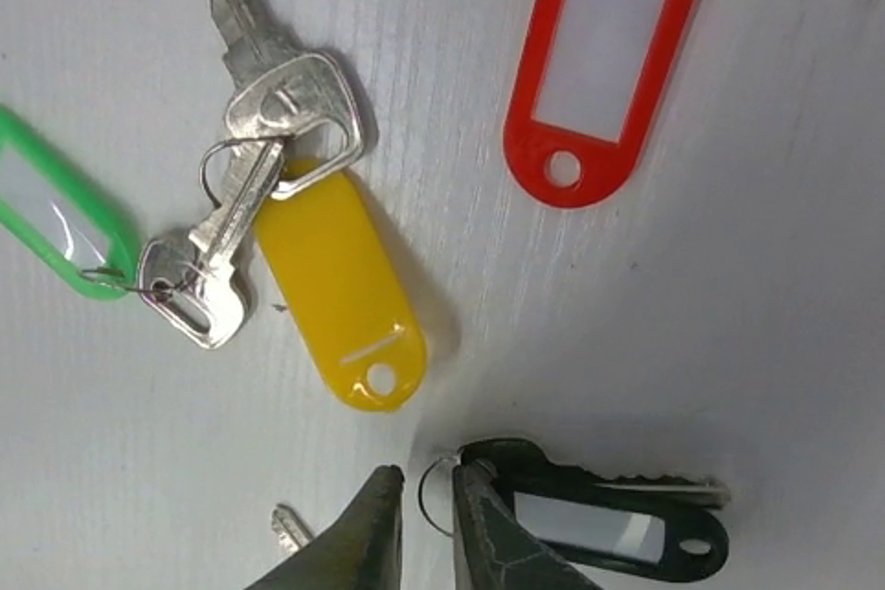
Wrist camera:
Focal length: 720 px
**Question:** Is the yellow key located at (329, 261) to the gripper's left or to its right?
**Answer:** left

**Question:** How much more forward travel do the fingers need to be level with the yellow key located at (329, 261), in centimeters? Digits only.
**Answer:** 2.2

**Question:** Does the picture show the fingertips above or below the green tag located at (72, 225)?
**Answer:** below

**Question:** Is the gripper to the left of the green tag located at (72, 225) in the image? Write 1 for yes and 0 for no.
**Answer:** 0

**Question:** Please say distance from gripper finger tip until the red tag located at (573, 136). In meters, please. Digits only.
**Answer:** 0.072

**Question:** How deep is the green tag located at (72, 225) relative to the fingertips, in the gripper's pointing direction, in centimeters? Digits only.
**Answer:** 4.2

